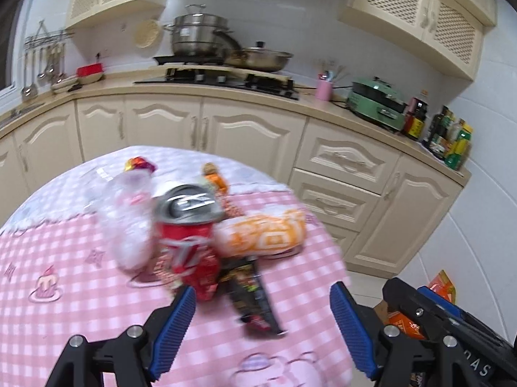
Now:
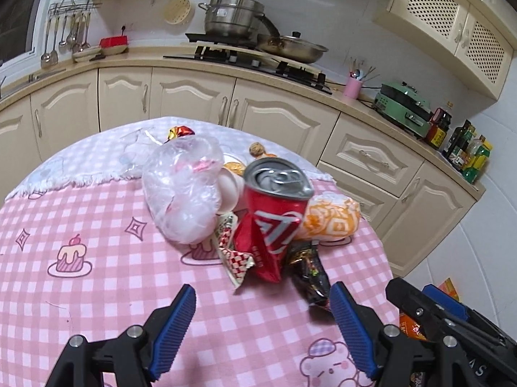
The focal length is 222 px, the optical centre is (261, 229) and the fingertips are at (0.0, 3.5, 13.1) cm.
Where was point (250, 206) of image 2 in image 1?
[159, 234]
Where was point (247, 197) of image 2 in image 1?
[157, 227]
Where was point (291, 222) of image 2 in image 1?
[190, 246]
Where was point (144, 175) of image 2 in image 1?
[98, 210]
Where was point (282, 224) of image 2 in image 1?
[181, 249]
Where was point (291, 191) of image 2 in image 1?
[198, 215]
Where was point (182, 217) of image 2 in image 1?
[124, 245]
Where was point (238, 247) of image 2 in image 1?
[172, 269]
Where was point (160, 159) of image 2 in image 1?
[108, 194]
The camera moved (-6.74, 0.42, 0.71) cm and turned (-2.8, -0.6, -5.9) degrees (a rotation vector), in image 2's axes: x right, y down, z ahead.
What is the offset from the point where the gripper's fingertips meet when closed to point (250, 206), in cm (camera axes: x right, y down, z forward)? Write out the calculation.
Same point in image 1: (159, 234)
Lens distortion: too large to triangulate
Depth ~ 15.4 cm
Right of the camera = (x - centre x) * depth / focal length = (250 - 261) * 15.4 / 222 = -0.8 cm
Down from the camera = (y - centre y) * depth / focal length = (206 - 229) * 15.4 / 222 = -1.6 cm
From the fingertips = (right, down, depth) - fingertips = (-0.8, -1.6, 15.4) - (0.0, 3.5, 13.1) = (-0.8, -5.1, 2.3) cm
Between the fingers? no
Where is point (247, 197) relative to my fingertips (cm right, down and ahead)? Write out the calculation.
Same point in image 1: (157, 227)
Lens distortion: too large to triangulate
Depth ~ 15.6 cm
Right of the camera = (x - centre x) * depth / focal length = (247 - 261) * 15.6 / 222 = -1.0 cm
Down from the camera = (y - centre y) * depth / focal length = (197 - 229) * 15.6 / 222 = -2.2 cm
From the fingertips = (right, down, depth) - fingertips = (-1.0, -2.2, 15.6) - (0.0, 3.5, 13.1) = (-1.0, -5.7, 2.5) cm
Between the fingers? no
